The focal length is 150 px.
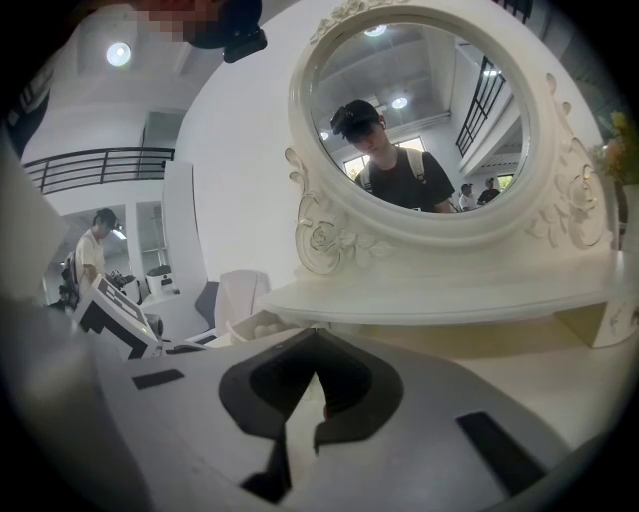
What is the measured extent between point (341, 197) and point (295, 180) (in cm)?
13.2

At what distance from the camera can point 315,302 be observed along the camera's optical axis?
22.1 cm

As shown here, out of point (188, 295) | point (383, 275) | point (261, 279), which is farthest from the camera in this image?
point (188, 295)

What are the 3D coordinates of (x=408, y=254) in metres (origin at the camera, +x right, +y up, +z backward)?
(0.147, -0.003, -0.226)

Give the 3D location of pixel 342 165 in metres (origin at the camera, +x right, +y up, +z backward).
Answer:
(0.046, 0.168, -0.267)

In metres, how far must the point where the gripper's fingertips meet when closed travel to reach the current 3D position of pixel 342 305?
0.097

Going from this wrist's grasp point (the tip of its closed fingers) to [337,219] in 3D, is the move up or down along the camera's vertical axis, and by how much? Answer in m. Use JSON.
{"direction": "up", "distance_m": 0.117}

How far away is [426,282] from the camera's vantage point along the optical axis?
207 millimetres

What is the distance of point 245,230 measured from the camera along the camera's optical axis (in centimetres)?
56.9

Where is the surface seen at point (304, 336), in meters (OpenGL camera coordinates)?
(-0.010, -0.055, -0.091)

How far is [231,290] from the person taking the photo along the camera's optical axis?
0.712m

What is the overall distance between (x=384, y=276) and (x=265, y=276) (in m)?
0.434

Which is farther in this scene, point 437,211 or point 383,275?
point 383,275

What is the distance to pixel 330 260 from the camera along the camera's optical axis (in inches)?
12.15

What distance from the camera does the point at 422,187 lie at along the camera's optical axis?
0.205 meters

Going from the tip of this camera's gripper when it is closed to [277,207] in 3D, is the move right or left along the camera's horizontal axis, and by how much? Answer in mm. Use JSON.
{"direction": "left", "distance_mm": 121}

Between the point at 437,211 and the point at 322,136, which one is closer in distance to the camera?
the point at 437,211

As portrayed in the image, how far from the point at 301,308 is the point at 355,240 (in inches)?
6.12

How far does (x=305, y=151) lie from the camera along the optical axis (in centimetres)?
28.6

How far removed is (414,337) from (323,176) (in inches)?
12.82

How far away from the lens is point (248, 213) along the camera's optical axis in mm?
534

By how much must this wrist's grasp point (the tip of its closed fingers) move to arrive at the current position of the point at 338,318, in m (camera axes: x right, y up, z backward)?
(0.031, -0.026, -0.066)

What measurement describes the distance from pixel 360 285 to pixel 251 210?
46.5 centimetres

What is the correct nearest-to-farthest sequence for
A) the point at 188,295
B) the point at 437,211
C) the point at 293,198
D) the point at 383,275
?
the point at 437,211
the point at 383,275
the point at 293,198
the point at 188,295

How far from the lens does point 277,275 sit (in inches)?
19.66

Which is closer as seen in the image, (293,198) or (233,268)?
(293,198)

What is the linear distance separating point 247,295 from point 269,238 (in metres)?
0.243
